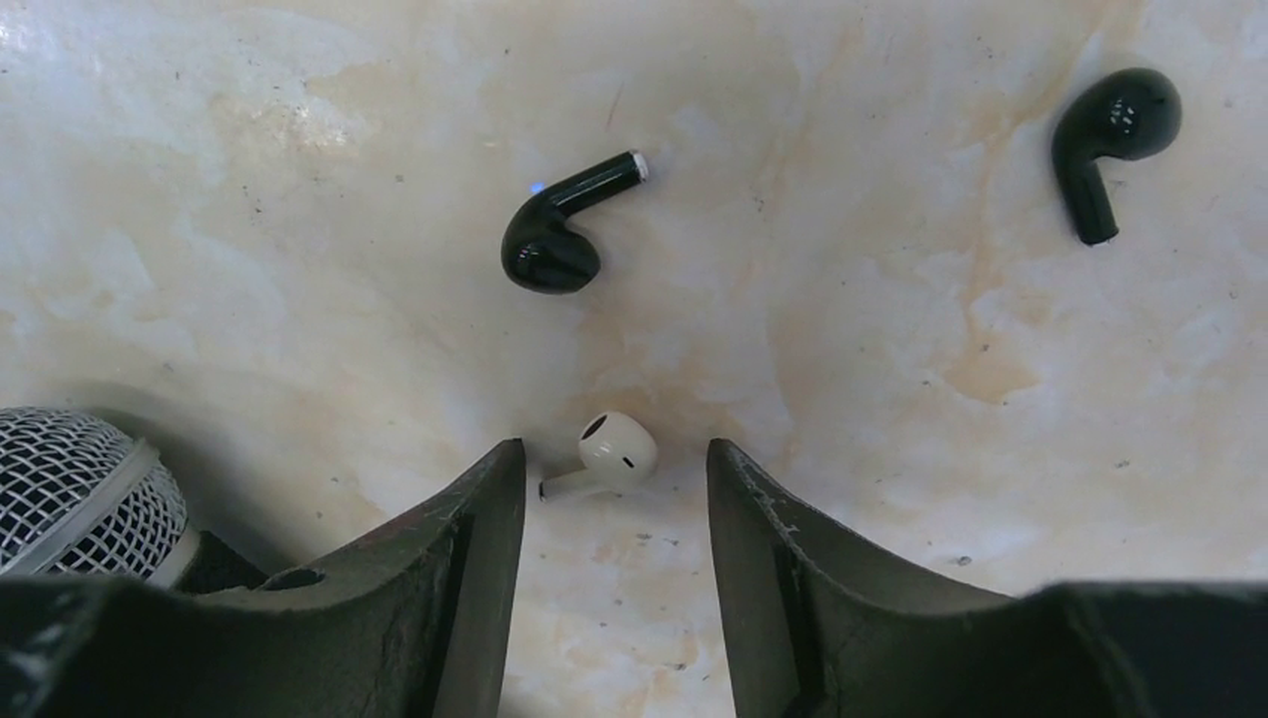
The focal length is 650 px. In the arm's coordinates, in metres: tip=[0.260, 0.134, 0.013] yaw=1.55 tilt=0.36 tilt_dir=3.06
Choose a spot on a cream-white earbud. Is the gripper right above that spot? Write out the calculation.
Cream-white earbud: at (618, 445)
Going straight down, the gripper lands at: (617, 452)
Gap right in the picture ~ 0.000 m
Gap up in the picture ~ 0.004 m
Picture right, in the arm's axes = (cos(yaw), sin(yaw)) = (cos(1.55), sin(1.55)) = (0.021, 1.000)
Picture up, in the arm's axes = (-sin(yaw), cos(yaw)) = (-1.000, 0.021)
Move = gap right * picture right + gap up * picture up = 0.000 * (0.021, 1.000) + 0.004 * (-1.000, 0.021) = (-0.004, 0.000) m
Goal = tip + move = (0.260, 0.134) + (-0.004, 0.000) = (0.256, 0.134) m
Length of the move = sqrt((-0.004)**2 + 0.000**2) = 0.004 m
Lined up (within 0.02 m)? 0.004 < 0.02, so yes
